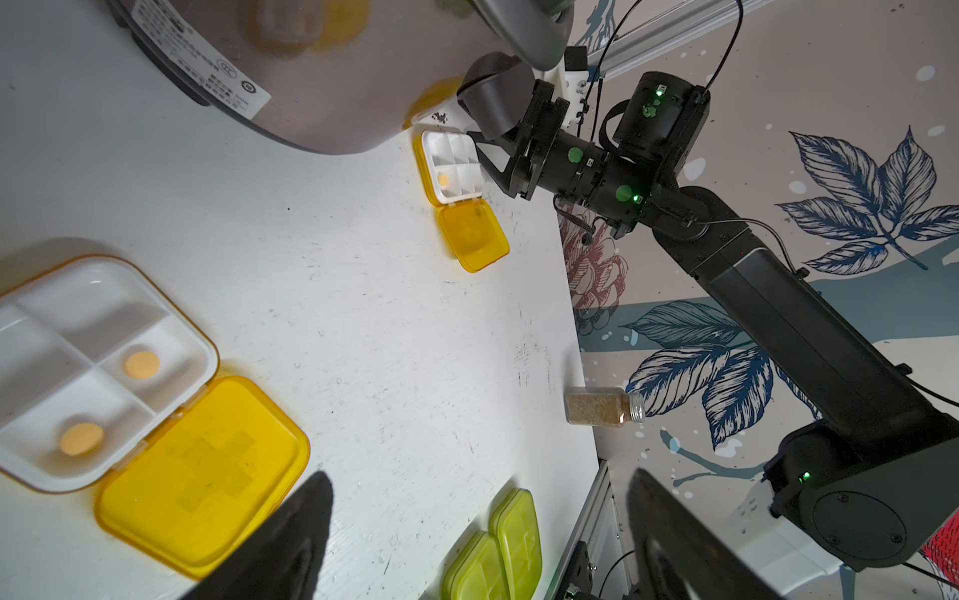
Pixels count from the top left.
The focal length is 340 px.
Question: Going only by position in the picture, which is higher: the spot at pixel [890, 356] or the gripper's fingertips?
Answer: the spot at pixel [890, 356]

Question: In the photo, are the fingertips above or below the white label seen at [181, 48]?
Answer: below

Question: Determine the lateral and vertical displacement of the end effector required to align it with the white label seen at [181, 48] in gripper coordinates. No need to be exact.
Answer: 125 mm left, 110 mm up

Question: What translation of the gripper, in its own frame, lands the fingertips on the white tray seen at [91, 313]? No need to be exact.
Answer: 155 mm left, 20 mm up, 55 mm forward

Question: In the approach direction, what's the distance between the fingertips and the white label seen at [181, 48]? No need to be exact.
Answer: 108 mm

